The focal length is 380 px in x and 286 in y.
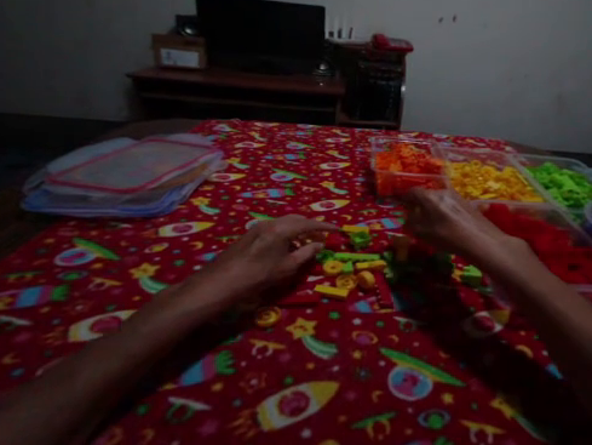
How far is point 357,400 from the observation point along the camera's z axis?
0.303 metres

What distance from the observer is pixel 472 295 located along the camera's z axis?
374 mm

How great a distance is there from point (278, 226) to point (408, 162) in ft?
0.889

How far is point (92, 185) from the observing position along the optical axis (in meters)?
0.522

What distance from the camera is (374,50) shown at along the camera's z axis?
1450 millimetres

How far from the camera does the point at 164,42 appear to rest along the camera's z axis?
1.496 m

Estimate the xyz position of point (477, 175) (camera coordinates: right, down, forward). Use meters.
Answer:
(0.267, -0.089, 0.517)

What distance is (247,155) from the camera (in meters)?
0.676

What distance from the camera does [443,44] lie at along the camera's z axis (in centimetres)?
159.4

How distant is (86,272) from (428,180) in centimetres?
39.5

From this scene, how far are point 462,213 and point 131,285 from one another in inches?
12.33

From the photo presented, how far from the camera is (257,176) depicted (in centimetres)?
61.0

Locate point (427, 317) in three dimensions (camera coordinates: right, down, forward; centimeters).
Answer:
(12.1, 11.5, 35.6)

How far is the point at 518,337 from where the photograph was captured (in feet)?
1.088

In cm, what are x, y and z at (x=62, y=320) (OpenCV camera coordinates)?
(-17.9, 9.7, 39.1)

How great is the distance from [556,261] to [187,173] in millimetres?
464
